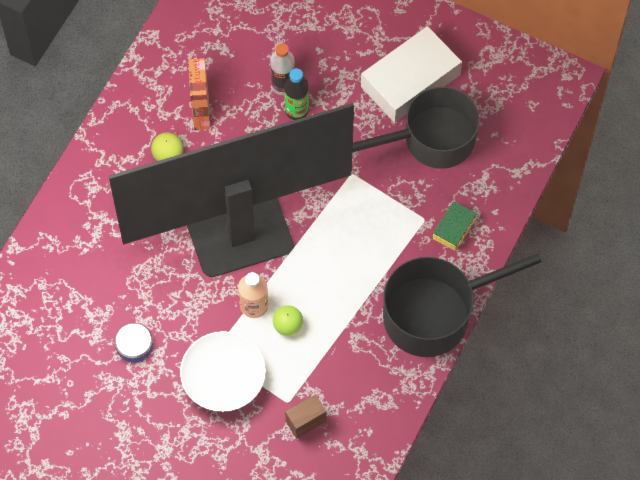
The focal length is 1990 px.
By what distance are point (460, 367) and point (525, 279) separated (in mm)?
325

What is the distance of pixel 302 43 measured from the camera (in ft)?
15.84

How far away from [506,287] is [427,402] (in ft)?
3.91

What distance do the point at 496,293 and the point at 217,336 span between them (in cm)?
132.5

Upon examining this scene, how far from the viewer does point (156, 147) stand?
4641 millimetres

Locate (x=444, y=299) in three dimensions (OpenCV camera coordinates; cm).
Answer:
(28.4, 13.6, 454.8)

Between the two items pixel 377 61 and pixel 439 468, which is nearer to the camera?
pixel 377 61

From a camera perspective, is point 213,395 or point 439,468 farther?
point 439,468

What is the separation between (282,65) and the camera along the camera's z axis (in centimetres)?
465.0

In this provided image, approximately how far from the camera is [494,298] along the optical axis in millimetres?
5569

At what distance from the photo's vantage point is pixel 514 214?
15.227ft

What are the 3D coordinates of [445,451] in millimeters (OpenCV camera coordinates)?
(339, 571, 5384)

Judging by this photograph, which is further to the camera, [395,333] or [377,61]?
[377,61]

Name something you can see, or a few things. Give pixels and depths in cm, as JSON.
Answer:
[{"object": "bowl", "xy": [222, 371], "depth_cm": 447.3}, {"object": "sponge", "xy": [454, 225], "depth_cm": 459.2}]

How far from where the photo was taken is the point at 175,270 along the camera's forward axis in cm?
458.0

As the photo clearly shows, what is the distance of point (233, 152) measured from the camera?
4227mm

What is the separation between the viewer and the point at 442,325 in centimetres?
452.1

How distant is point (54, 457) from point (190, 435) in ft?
0.99
